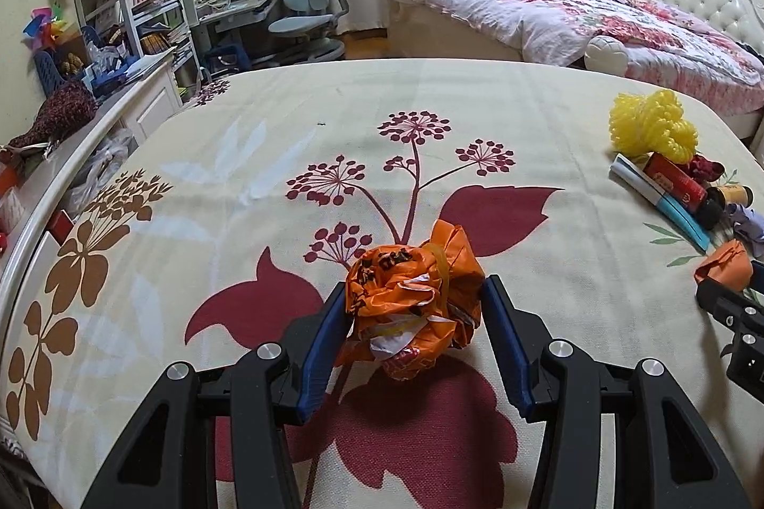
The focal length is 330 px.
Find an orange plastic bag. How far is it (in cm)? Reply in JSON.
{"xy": [413, 301], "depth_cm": 9.9}
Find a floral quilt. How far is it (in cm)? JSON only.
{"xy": [546, 16], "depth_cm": 60.1}
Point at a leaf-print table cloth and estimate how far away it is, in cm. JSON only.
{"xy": [233, 220], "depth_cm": 18.7}
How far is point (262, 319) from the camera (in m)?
0.139
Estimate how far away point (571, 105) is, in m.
0.286
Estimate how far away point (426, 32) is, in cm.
137.3
